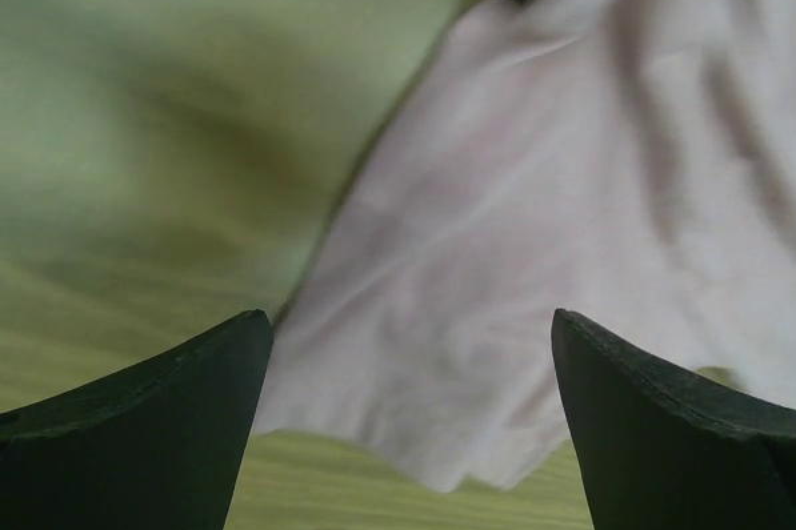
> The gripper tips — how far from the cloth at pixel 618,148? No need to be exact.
It's 117 millimeters.
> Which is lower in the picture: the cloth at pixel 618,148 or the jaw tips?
In the picture, the jaw tips appear lower than the cloth at pixel 618,148.
